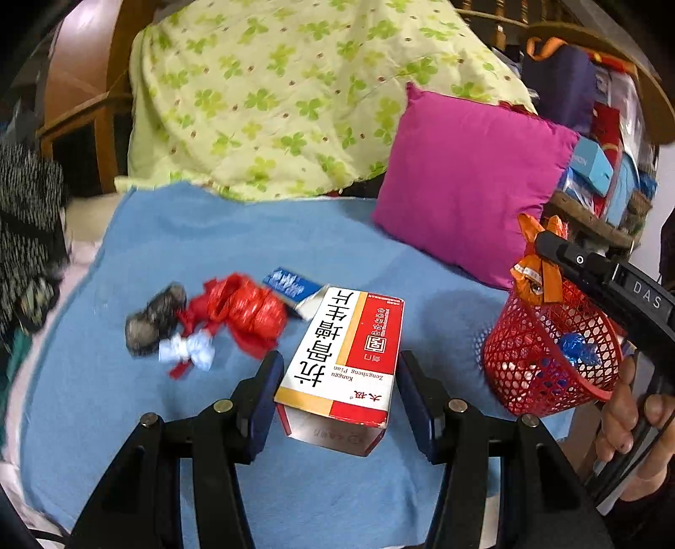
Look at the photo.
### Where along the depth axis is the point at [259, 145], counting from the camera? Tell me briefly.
Close to 802 mm.

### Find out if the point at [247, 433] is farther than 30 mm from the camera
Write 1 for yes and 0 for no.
1

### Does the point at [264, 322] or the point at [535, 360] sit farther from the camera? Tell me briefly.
Farther: the point at [264, 322]

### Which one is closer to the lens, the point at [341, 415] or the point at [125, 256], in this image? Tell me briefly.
The point at [341, 415], by the look of it.

